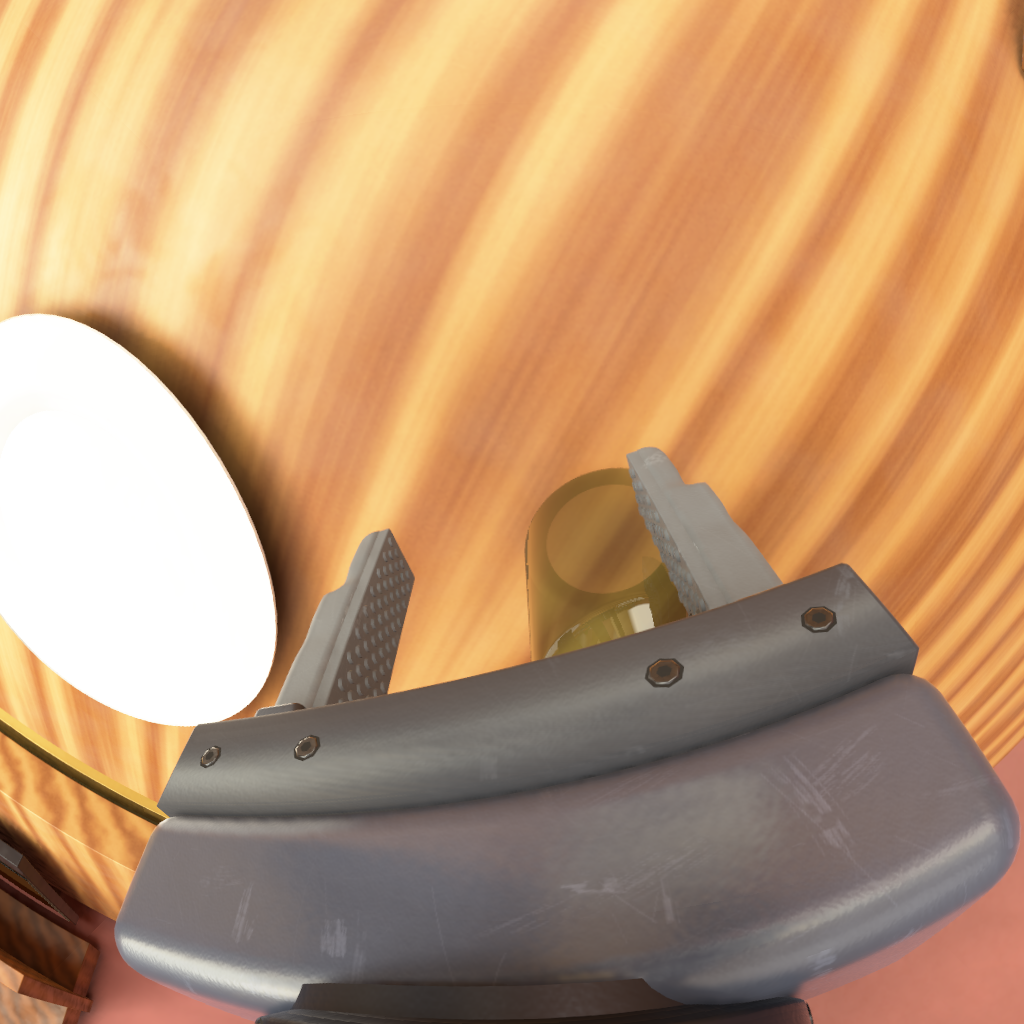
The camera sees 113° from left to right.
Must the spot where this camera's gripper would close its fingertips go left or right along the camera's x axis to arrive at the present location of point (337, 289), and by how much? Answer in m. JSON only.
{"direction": "left", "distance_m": 0.066}

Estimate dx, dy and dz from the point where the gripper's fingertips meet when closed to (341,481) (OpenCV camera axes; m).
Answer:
(-0.073, -0.015, 0.056)

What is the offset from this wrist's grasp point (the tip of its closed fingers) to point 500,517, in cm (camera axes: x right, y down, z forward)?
(-0.6, 0.0, 6.5)

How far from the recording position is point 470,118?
0.147 m

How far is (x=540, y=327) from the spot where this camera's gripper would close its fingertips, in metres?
0.077

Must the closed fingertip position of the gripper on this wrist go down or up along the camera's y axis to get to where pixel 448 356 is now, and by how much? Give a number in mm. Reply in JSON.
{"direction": "up", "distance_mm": 61}

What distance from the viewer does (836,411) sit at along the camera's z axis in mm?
198

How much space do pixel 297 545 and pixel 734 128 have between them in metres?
0.256

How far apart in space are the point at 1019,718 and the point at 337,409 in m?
0.710

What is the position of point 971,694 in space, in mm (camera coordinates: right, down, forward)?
(402, 160, 310)

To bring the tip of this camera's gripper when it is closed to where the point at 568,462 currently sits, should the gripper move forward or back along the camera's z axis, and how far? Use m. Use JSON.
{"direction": "forward", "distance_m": 0.054}

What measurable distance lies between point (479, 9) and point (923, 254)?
0.210 metres

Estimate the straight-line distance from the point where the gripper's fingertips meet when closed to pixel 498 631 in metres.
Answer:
0.111

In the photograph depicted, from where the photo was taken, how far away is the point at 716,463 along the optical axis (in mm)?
210

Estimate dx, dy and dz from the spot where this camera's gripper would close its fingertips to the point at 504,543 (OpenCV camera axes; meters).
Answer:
(-0.004, 0.012, 0.071)

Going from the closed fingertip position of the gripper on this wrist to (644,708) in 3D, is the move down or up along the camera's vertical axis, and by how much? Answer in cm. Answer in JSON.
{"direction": "down", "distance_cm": 2.0}

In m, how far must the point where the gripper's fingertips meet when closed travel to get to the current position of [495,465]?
0.059

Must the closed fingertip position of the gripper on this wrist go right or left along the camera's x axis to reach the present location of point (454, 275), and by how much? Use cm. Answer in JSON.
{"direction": "left", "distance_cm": 2.2}

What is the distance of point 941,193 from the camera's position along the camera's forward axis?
0.147m

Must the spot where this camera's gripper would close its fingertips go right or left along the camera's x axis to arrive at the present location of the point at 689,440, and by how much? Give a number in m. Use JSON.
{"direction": "right", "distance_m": 0.073}
